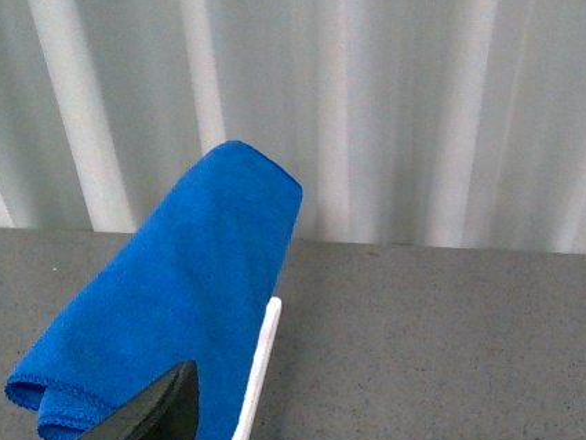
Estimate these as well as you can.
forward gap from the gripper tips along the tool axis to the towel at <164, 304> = 0.198 m
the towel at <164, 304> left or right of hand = Left
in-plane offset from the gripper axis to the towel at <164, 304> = 0.131 m to the left, then 0.114 m down
